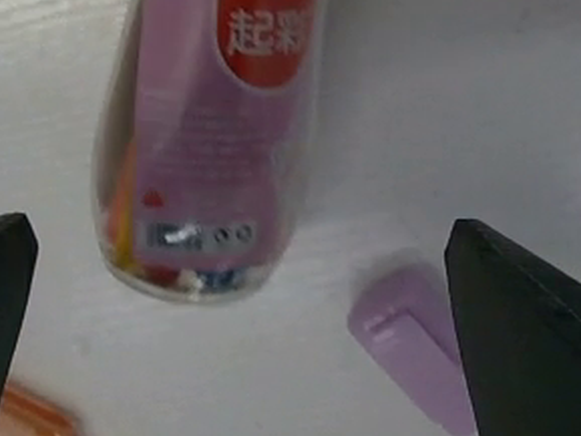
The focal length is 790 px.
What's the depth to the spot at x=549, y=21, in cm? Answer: About 18.6 cm
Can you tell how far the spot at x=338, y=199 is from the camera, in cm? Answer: About 21.0 cm
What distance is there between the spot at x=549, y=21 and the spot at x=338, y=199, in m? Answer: About 0.069 m
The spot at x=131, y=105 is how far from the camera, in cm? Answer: About 16.2 cm
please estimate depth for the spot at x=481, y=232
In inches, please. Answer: About 5.4 in
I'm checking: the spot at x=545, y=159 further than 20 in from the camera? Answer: No
